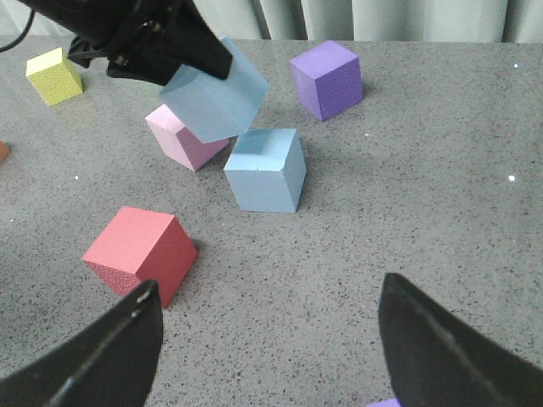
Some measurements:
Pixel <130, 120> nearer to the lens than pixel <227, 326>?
No.
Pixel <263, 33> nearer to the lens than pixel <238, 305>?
No.
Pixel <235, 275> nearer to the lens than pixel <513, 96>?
Yes.
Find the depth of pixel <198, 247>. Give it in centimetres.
41.5 centimetres.
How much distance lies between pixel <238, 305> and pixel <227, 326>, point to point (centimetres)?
1.9 centimetres.
